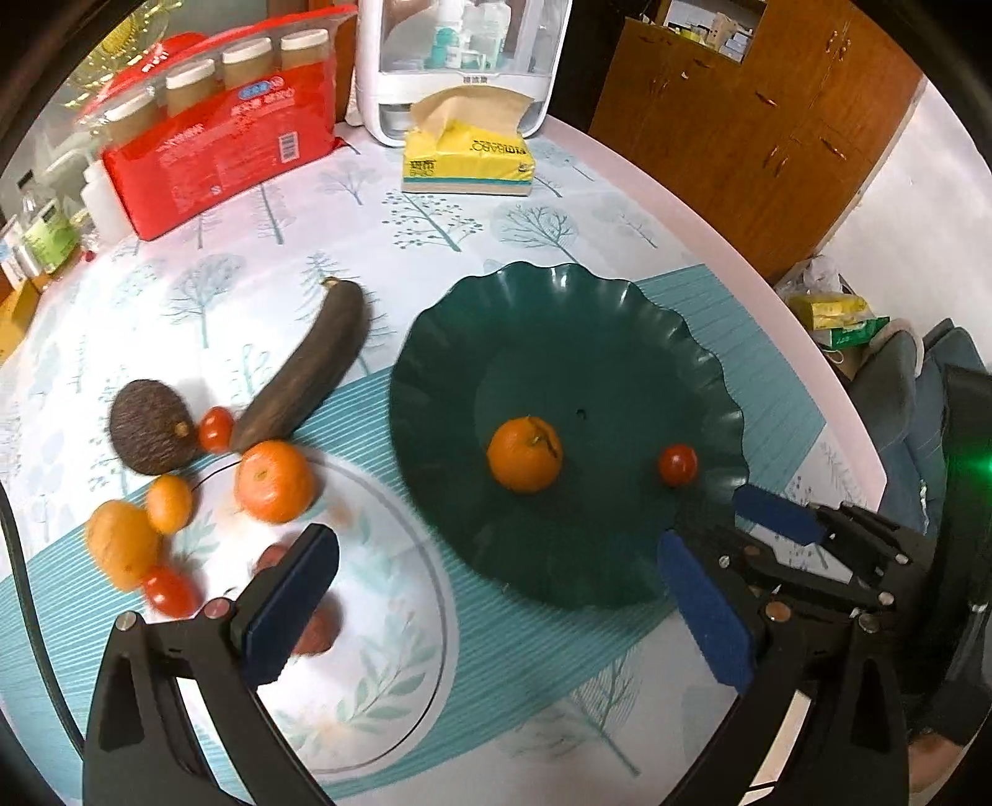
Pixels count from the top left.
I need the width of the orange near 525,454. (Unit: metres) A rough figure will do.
Approx. 0.04 metres
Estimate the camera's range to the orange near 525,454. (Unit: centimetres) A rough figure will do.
Approx. 19 centimetres
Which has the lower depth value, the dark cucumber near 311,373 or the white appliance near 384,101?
The dark cucumber
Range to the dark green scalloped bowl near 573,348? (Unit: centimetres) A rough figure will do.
Approx. 26 centimetres
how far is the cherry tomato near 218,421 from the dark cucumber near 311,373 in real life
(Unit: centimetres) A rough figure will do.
Approx. 7 centimetres
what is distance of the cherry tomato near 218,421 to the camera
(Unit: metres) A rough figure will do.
Approx. 0.18 metres
